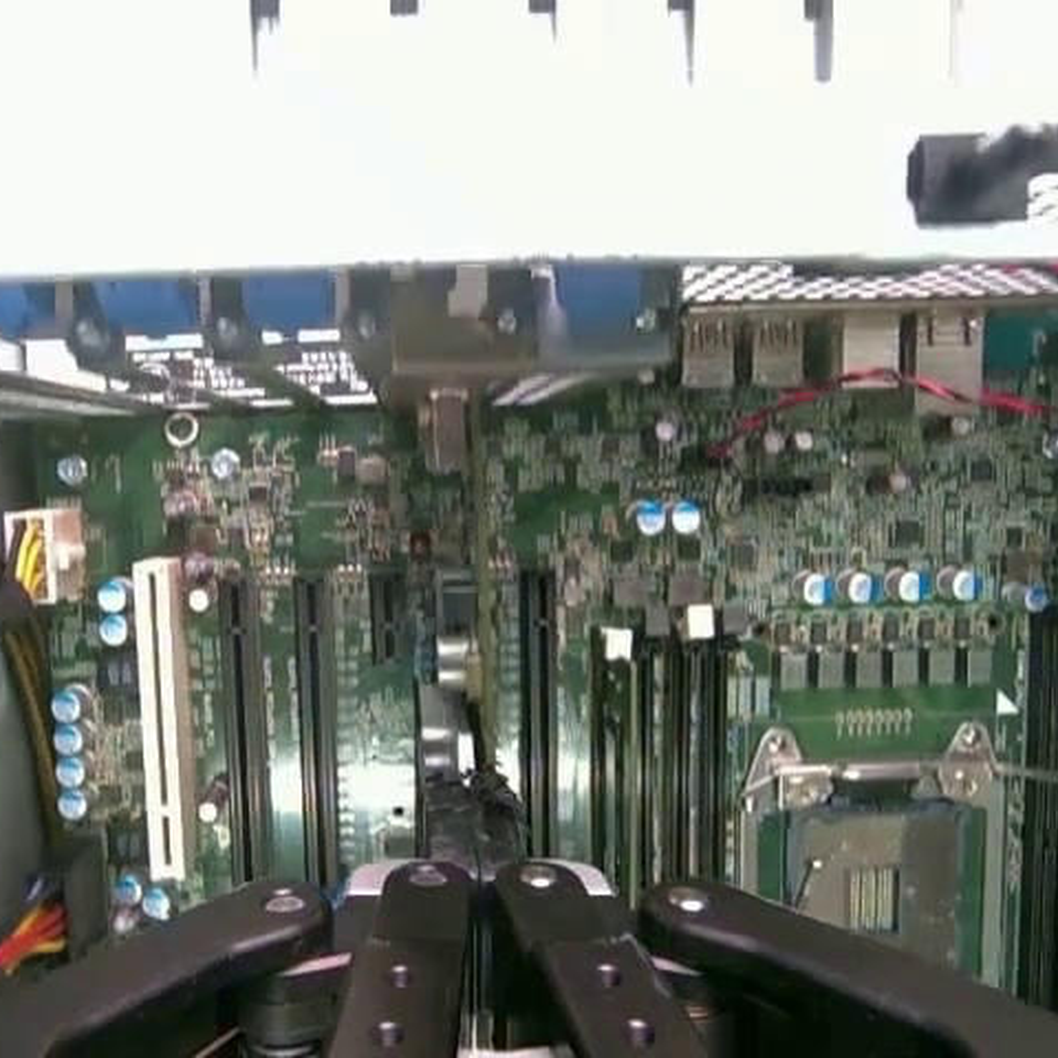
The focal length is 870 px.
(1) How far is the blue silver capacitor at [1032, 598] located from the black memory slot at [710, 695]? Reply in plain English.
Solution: A string stretched from the blue silver capacitor at [1032, 598] to the black memory slot at [710, 695] would measure 91mm.
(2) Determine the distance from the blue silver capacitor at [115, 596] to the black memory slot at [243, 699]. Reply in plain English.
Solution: A straight line from the blue silver capacitor at [115, 596] to the black memory slot at [243, 699] would be 44mm long.
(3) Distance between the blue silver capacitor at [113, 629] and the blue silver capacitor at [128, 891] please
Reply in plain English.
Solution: In the real scene, the blue silver capacitor at [113, 629] and the blue silver capacitor at [128, 891] are separated by 75mm, point to point.
